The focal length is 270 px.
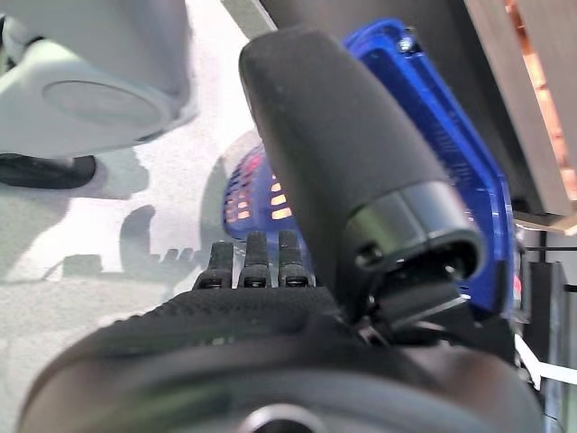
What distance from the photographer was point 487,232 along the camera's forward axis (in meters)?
0.378

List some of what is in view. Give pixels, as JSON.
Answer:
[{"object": "basket", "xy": [451, 153]}]
